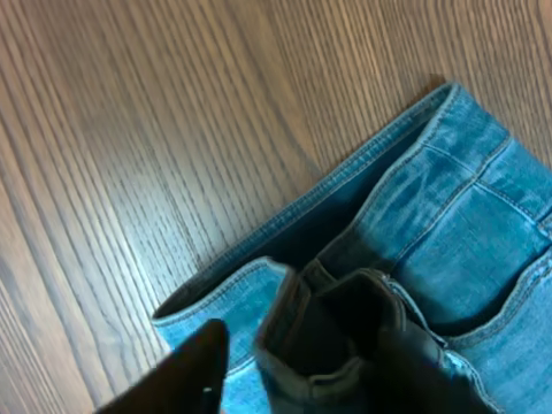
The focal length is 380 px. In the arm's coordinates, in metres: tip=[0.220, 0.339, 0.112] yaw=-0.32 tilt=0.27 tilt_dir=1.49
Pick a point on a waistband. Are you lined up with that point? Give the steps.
Waistband: pixel (315, 219)
Where the gripper would land: (317, 228)
Offset right in the image ≈ -0.001 m
Offset up in the image ≈ 0.005 m
Image right, in the arm's axes = (cos(yaw), sin(yaw)) = (cos(-0.32), sin(-0.32)) = (0.949, -0.315)
Image up, in the arm's axes = (-sin(yaw), cos(yaw)) = (0.315, 0.949)
Move = offset right × image right + offset up × image up = -0.001 × (0.949, -0.315) + 0.005 × (0.315, 0.949) = (0.001, 0.005) m
Goal = tip + move = (0.220, 0.339) + (0.001, 0.005) = (0.221, 0.344) m
Distance to move = √(0.001² + 0.005²) = 0.005 m
Lined up (within 0.02 m)? 0.005 < 0.02, so yes
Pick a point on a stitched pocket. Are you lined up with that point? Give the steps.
Stitched pocket: pixel (511, 300)
Where the gripper would land: (317, 228)
Offset right in the image ≈ 0.109 m
Offset up in the image ≈ -0.038 m
Image right, in the arm's axes = (cos(yaw), sin(yaw)) = (cos(-0.32), sin(-0.32)) = (0.949, -0.315)
Image up, in the arm's axes = (-sin(yaw), cos(yaw)) = (0.315, 0.949)
Move = offset right × image right + offset up × image up = 0.109 × (0.949, -0.315) + (-0.038) × (0.315, 0.949) = (0.091, -0.070) m
Goal = tip + move = (0.220, 0.339) + (0.091, -0.070) = (0.311, 0.269) m
Distance to move = √(0.091² + (-0.070)²) = 0.115 m
Lined up (within 0.02 m)? 0.115 ≥ 0.02, so no
